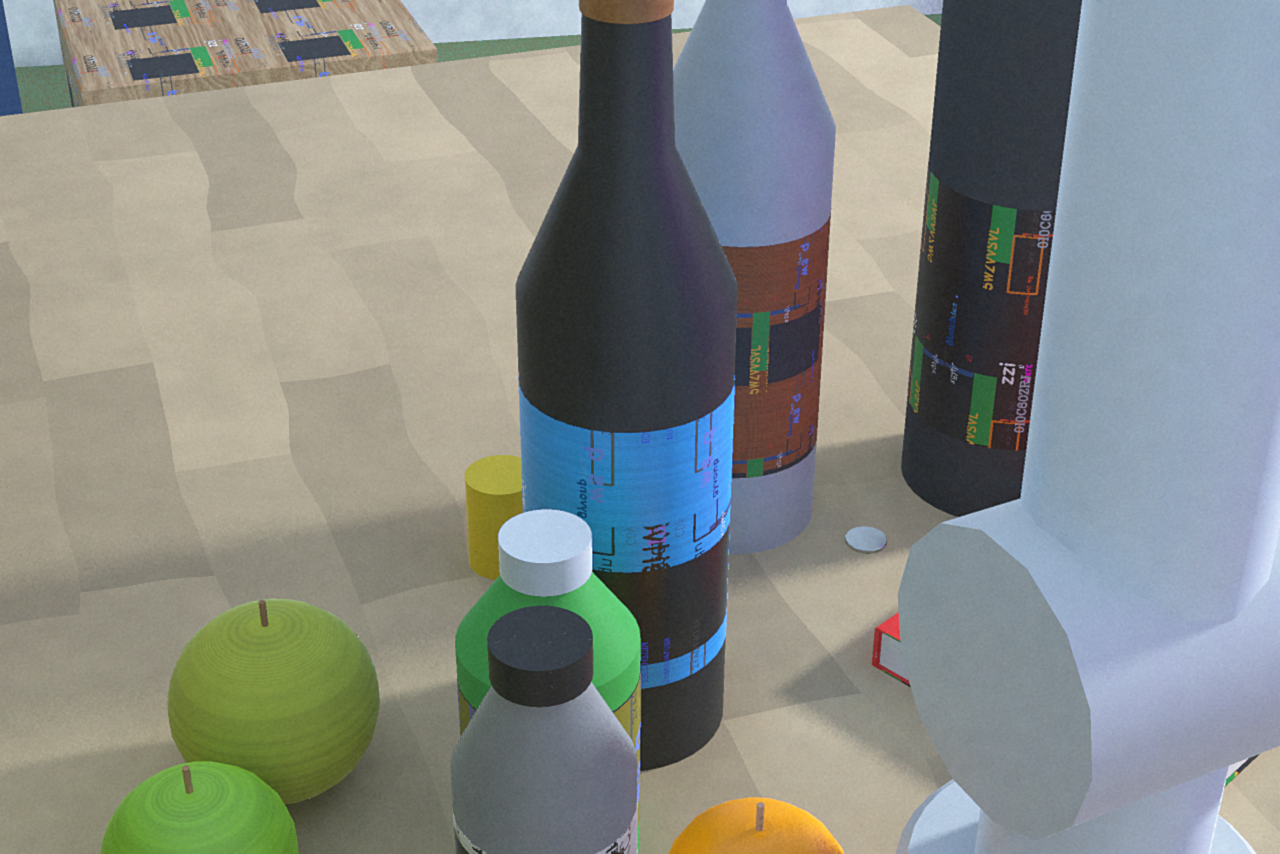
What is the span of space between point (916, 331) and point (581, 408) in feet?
0.848

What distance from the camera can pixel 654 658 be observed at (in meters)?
0.685

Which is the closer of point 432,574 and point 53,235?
point 432,574

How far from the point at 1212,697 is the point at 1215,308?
0.118 m

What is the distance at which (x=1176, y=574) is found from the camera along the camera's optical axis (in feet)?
1.677

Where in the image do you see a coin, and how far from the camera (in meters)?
[866,540], 0.837 meters

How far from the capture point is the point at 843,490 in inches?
34.45

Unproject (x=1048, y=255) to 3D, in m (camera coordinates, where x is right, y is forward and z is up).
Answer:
(0.168, 0.780, 0.071)

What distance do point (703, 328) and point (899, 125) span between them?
0.660 metres

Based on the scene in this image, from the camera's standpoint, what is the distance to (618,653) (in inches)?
24.21

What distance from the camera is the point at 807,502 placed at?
0.842 m

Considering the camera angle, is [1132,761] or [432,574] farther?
[432,574]

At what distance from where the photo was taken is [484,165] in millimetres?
1187

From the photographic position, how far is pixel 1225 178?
0.452 metres

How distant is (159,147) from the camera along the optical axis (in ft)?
3.968

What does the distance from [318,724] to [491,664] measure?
0.150 metres

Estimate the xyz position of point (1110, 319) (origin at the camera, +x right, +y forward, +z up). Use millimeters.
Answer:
(120, 483, 27)

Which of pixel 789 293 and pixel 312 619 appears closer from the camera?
pixel 312 619
